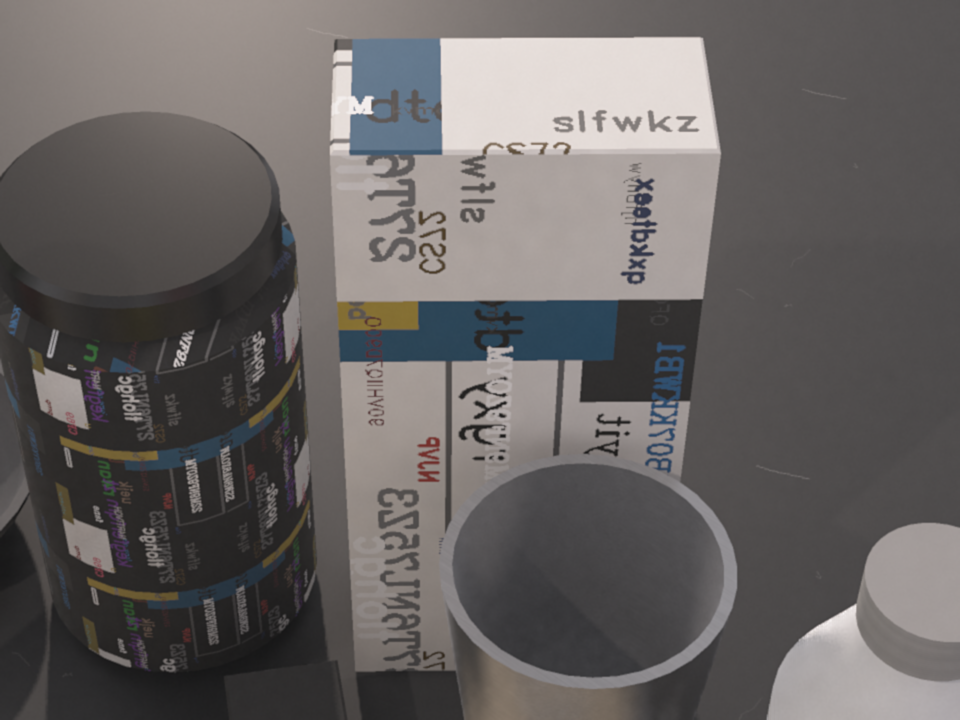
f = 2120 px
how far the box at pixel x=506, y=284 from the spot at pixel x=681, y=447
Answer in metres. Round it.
Approx. 0.07 m
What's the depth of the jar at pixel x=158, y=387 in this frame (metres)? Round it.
Approx. 0.50 m
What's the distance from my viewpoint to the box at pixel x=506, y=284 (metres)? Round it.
Approx. 0.48 m
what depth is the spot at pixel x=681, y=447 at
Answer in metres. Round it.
Approx. 0.52 m
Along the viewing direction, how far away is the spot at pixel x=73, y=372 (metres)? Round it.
Approx. 0.50 m
